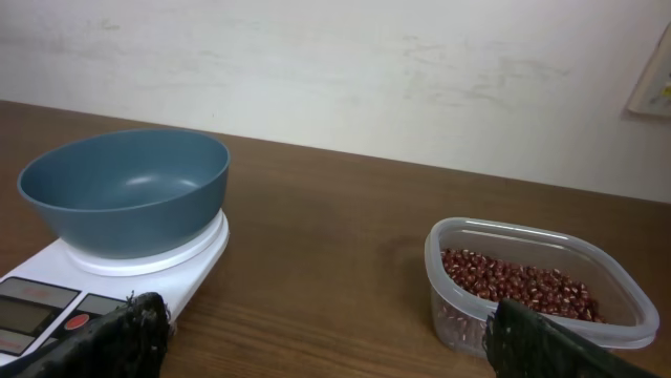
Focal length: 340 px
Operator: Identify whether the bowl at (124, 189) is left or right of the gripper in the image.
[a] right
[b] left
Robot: [b] left
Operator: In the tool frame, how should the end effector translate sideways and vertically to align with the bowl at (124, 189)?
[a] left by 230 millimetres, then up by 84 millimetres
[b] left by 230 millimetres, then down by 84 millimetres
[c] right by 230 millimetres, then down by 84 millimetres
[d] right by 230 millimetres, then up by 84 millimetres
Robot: [b] left by 230 millimetres, then down by 84 millimetres
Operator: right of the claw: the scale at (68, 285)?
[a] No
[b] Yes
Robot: [a] No
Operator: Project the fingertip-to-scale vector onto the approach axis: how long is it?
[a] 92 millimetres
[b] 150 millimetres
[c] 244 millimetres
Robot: [b] 150 millimetres
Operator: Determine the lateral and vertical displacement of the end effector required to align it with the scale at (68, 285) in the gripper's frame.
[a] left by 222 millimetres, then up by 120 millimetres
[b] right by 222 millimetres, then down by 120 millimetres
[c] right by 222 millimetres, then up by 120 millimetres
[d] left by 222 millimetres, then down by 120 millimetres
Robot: [d] left by 222 millimetres, then down by 120 millimetres
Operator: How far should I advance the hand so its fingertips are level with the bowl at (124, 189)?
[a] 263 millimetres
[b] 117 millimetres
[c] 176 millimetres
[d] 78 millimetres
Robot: [a] 263 millimetres
